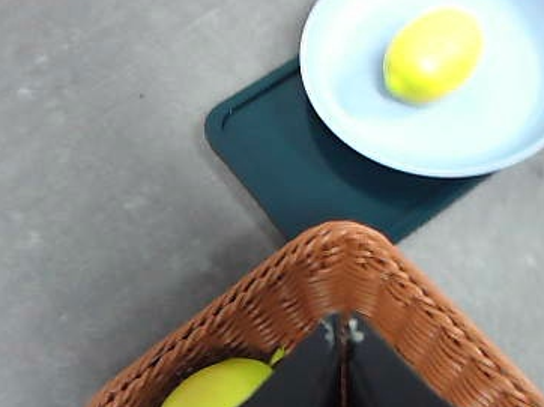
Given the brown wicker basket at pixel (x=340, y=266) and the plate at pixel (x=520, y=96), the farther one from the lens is the plate.
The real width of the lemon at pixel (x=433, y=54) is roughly 3 in.
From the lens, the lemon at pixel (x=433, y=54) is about 18 in away.
